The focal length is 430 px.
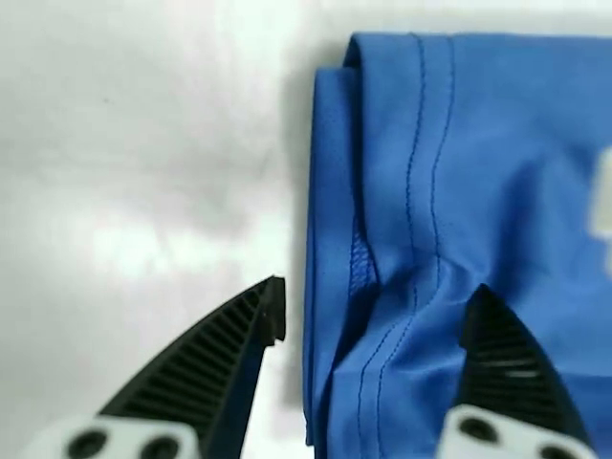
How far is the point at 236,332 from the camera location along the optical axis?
0.105 m

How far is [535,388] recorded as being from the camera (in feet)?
0.278

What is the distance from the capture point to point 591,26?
10.8cm

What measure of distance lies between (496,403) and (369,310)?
5.8cm

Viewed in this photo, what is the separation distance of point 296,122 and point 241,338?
0.058m

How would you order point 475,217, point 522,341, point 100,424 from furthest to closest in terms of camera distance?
point 475,217 > point 522,341 > point 100,424

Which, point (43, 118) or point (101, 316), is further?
point (101, 316)

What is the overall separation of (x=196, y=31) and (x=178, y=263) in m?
0.068

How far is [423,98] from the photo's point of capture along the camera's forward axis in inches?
4.45

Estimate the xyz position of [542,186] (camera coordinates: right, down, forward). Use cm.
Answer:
(6.7, -1.2, 12.2)

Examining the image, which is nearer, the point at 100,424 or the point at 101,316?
the point at 100,424

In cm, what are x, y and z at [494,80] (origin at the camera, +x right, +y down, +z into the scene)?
(4.9, -3.9, 11.3)

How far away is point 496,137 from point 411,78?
2.9 cm

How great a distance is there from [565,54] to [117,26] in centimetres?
11.3

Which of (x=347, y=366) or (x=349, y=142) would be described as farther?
(x=347, y=366)

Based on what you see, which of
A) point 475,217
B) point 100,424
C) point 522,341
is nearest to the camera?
point 100,424

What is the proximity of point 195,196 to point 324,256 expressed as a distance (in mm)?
42

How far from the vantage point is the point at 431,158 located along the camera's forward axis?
0.117 metres

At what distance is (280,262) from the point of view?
0.452ft

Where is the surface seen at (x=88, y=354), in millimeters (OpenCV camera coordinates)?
(-77, 44, 154)

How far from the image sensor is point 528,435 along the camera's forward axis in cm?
7.2

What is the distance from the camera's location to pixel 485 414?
77mm

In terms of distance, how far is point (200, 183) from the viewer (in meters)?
0.125
